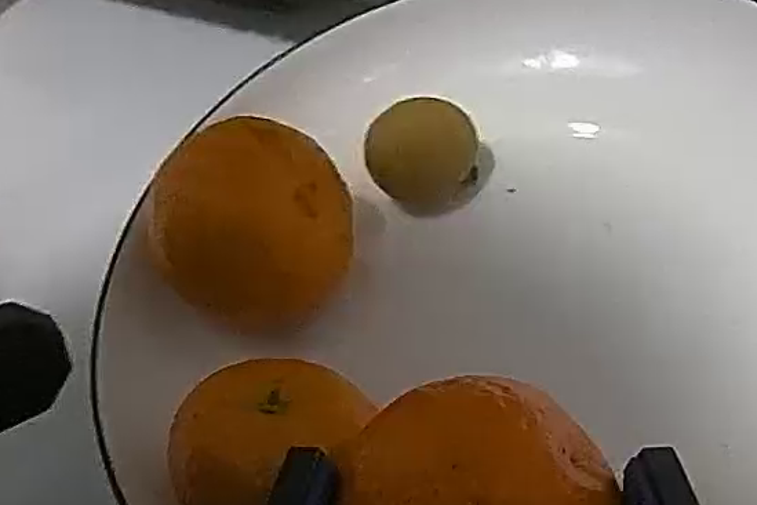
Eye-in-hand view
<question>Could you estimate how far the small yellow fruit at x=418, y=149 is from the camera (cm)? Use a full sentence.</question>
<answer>The depth of the small yellow fruit at x=418, y=149 is 18.6 centimeters.</answer>
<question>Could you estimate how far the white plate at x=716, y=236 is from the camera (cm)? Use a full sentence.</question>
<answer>The depth of the white plate at x=716, y=236 is 18.1 centimeters.</answer>
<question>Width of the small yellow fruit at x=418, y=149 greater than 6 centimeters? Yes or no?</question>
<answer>No.</answer>
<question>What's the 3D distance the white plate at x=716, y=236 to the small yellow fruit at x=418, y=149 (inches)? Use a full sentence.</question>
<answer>The small yellow fruit at x=418, y=149 lies at a distance from the white plate at x=716, y=236 of about 2.7 inches.</answer>
